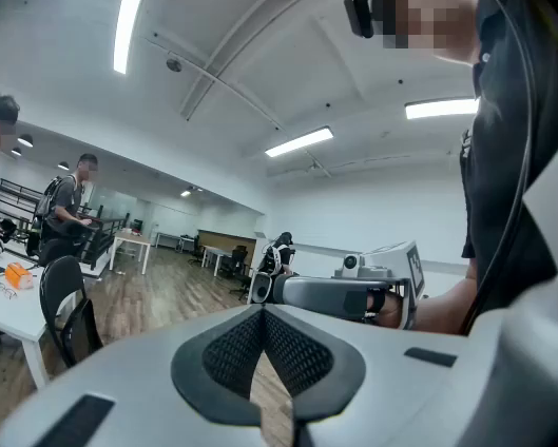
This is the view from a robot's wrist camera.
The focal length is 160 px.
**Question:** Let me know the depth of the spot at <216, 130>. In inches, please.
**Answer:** Maybe 118.9 in.

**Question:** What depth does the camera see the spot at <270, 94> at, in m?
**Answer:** It's roughly 2.101 m from the lens.

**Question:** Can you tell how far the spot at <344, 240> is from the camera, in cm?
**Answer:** Somewhere near 300.5 cm.

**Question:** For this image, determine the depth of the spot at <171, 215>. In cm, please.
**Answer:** 552.9 cm.

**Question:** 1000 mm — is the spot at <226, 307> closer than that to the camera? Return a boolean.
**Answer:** false

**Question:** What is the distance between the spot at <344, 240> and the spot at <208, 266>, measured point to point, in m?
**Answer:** Close to 4.862 m.

